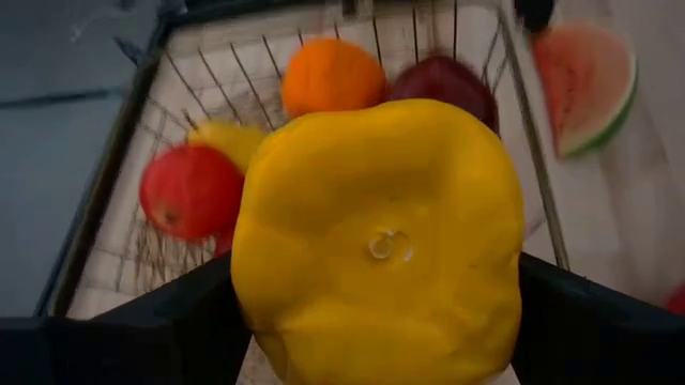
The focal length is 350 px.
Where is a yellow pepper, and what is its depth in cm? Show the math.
Pixel: (379, 239)
Edge pixels: (233, 242), (521, 242)
Apparent span = 521 - 233 = 288 px
Real span ~ 6.3 cm
Depth = focal length * real span / apparent span = 350 * 6.3 / 288 = 7.7 cm
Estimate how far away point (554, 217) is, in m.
0.293
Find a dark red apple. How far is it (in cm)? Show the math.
Pixel: (439, 79)
Edge pixels: (401, 73), (495, 102)
Apparent span = sqrt((495 - 401)**2 + (102 - 73)**2) = 98 px
Real span ~ 6.1 cm
Depth = focal length * real span / apparent span = 350 * 6.1 / 98 = 21.8 cm
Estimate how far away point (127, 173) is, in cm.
42.1
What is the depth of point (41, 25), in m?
2.401
